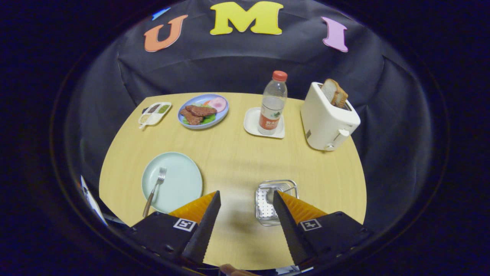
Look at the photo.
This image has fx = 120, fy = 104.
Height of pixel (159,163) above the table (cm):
2.1
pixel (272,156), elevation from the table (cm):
0.0
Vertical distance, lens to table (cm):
32.4
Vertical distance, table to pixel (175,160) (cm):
1.8
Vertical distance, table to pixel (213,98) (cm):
2.5
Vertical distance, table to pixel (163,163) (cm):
1.7
